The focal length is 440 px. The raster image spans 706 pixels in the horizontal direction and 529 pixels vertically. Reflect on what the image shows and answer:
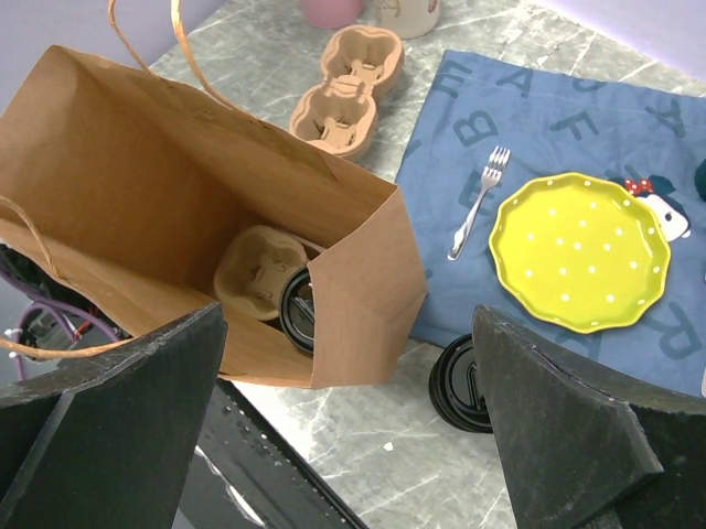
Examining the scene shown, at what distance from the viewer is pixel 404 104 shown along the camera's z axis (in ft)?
2.051

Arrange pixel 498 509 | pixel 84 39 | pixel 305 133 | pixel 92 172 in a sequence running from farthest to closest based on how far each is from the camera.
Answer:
pixel 84 39 → pixel 305 133 → pixel 498 509 → pixel 92 172

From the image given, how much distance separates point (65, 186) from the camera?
32.4 centimetres

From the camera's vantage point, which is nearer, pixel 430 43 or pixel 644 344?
pixel 644 344

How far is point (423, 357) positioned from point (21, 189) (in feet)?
1.307

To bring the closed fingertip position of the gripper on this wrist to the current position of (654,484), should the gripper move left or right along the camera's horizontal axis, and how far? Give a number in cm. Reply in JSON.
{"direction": "right", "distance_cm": 4.6}

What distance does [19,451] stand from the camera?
6.3cm

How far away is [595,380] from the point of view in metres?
0.083

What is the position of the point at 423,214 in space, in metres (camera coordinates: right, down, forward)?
(0.077, -0.061, 0.547)

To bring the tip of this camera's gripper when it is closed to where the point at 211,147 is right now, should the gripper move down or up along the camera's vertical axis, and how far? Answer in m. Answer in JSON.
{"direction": "up", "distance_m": 0.113}

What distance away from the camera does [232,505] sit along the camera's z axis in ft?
1.516

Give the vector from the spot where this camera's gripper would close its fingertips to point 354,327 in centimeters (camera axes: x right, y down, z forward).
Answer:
(0.0, 2.7, 15.5)

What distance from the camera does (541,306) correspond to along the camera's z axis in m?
0.488

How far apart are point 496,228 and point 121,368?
479 mm

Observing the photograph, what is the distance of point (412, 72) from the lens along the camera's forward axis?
2.116ft

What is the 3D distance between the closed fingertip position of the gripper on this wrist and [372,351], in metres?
0.227

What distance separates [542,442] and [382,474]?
41.1 cm

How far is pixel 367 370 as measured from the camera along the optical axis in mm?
357

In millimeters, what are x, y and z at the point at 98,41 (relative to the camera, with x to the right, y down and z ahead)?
(-414, -348, 674)

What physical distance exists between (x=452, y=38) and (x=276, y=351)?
0.556 m

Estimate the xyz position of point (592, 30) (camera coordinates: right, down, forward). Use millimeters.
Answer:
(342, -344, 634)

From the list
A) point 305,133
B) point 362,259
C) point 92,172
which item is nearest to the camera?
point 362,259

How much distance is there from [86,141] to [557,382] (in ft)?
1.191

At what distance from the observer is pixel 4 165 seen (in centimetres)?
28.3

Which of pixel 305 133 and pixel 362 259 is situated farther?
pixel 305 133

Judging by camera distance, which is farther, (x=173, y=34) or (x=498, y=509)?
(x=173, y=34)

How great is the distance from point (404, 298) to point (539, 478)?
1.088ft
